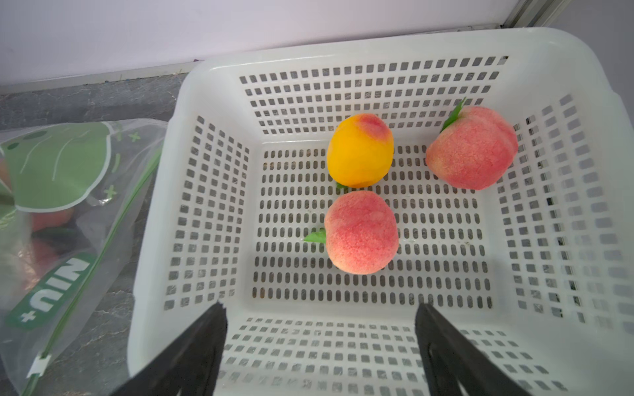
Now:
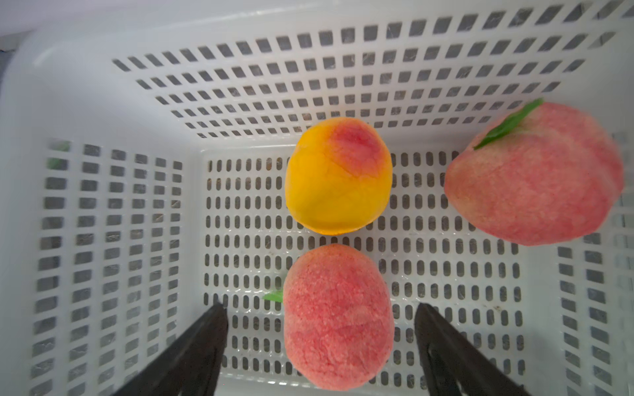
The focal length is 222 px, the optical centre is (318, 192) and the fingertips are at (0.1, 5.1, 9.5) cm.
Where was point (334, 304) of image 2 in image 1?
[363, 208]
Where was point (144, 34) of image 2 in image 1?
[265, 63]
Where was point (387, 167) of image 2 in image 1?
[391, 139]
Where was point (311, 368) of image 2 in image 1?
[350, 245]
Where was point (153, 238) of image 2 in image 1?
[231, 193]
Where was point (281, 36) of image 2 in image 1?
[336, 67]
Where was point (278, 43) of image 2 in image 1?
[333, 71]
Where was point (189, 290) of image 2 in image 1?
[246, 238]
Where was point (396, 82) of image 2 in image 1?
[393, 96]
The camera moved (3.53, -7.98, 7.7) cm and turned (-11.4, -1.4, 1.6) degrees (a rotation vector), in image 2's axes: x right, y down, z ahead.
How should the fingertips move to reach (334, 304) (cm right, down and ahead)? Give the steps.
Same point in image 1: (363, 208)
Lens distortion: small
With the camera's turn undone = (363, 208) rotated by (11.4, 1.4, -1.6) degrees = (369, 162)
Disparity in y = 162 - 304 = -142 px
Pixels from centre = 162 - 192 = -30 px
Depth = (focal length · move down - pixels from centre · move ahead) / disparity = (222 · (-7.98) - (-30) · 7.7) / (-142) = (-1771.56 - (-231)) / (-142) = -1540.56 / (-142) = 10.8 cm
Right of the camera ≈ 0.8 cm
Down from the camera ≈ 5.1 cm
From the fingertips = (right, down, depth) - fingertips = (0.8, 5.1, 10.8) - (0.1, 5.1, 9.5) = (0.7, 0.0, 1.3) cm
Would the fingertips close on that exact spot? maybe
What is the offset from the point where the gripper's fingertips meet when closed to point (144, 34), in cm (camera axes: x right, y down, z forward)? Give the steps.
Same point in image 1: (265, 63)
Lens distortion: small
With the camera's turn undone = (265, 63) rotated by (11.4, 1.4, -1.6) degrees = (258, -2)
Disparity in x = 258 - 144 = 114 px
Pixels from centre = 258 - 318 = -60 px
Depth = (focal length · move right - pixels from centre · move ahead) / disparity = (222 · 3.53 - (-60) · 7.7) / 114 = (783.66 - (-462)) / 114 = 1245.66 / 114 = 10.9 cm
Right of the camera ≈ -8.6 cm
Down from the camera ≈ -7.2 cm
From the fingertips = (right, down, depth) - fingertips = (-8.6, -7.2, 10.9) - (0.1, 5.1, 9.5) = (-8.7, -12.3, 1.4) cm
Would the fingertips close on that exact spot? no
